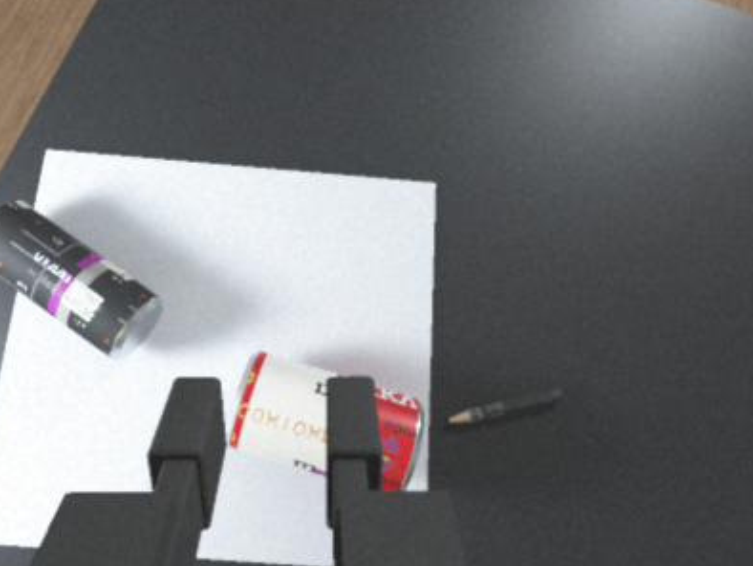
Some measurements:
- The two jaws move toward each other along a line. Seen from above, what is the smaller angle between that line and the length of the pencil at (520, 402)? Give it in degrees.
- Around 12 deg.
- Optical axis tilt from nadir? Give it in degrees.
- Around 12 deg.
